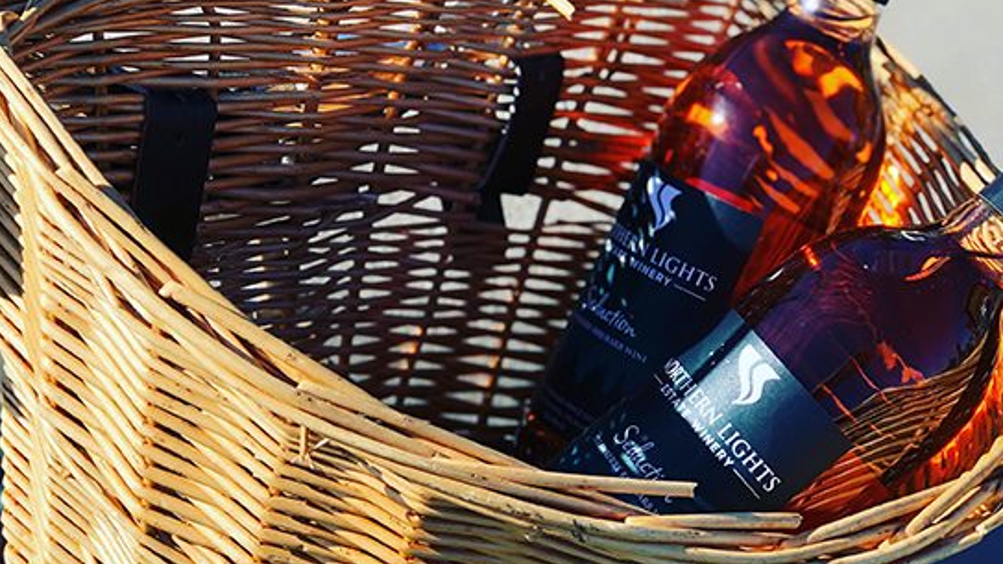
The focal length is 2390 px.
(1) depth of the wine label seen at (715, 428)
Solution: 0.735 metres.
